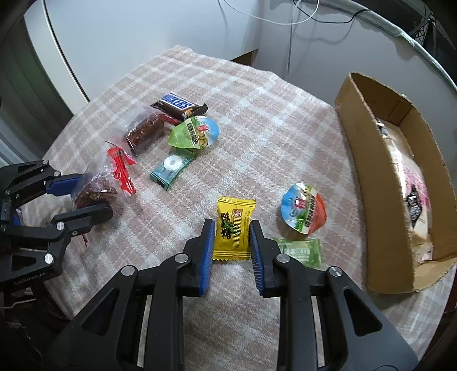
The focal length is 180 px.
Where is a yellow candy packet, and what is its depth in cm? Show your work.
Position in the image: (235, 211)
Endpoints: (231, 259), (237, 198)
Size in the image = √((237 − 231)² + (259 − 198)²) = 61 px
True size ≈ 4.6 cm
Distance = focal length × true size / size in the image = 180 × 4.6 / 61 = 13.6 cm
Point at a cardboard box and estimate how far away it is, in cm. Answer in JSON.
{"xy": [362, 99], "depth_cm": 12.6}
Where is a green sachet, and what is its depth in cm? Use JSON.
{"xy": [307, 251], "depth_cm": 12.2}
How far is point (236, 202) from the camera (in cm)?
13.1
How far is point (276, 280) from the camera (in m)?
0.07
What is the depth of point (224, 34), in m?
0.39
